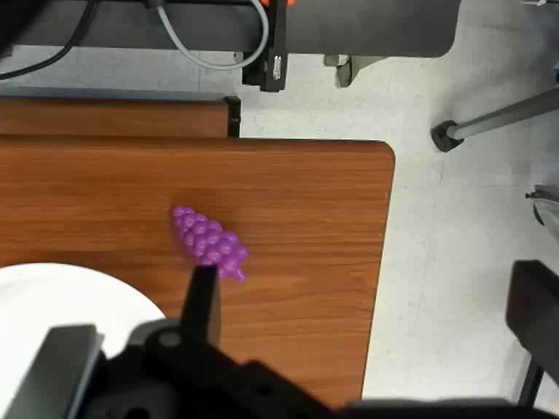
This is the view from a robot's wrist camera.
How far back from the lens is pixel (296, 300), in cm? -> 51.3 centimetres
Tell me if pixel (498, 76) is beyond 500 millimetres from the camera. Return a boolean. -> true
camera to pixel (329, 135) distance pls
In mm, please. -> 1267 millimetres
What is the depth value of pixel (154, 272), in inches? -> 18.8 inches
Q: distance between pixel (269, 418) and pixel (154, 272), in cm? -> 41.1 centimetres
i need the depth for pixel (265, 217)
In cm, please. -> 48.1 centimetres
